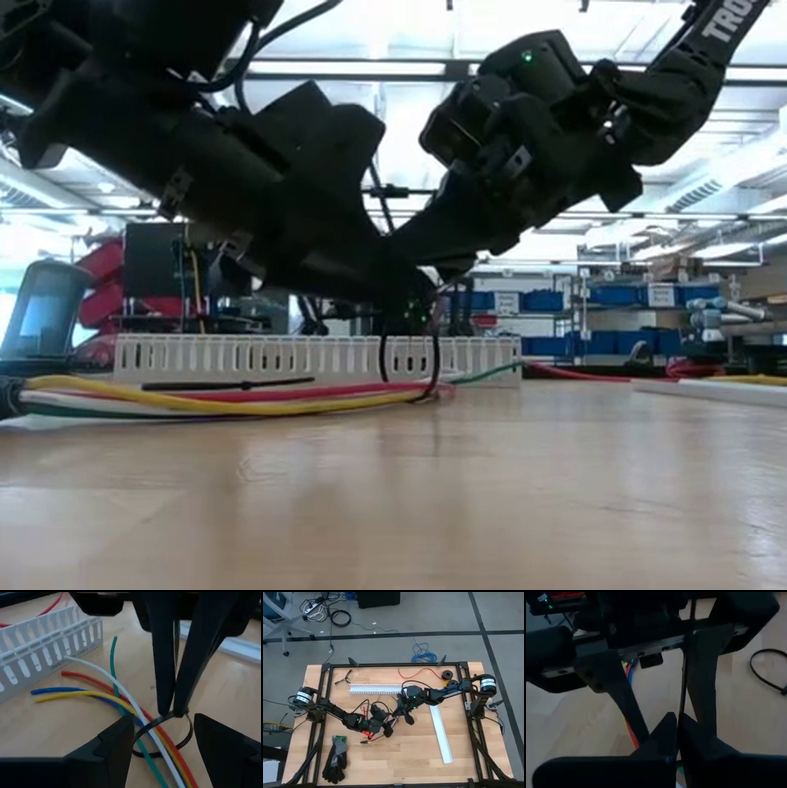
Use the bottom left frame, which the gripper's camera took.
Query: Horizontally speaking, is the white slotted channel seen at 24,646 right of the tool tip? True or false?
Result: false
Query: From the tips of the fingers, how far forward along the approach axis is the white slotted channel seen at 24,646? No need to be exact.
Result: About 9 cm, forward only.
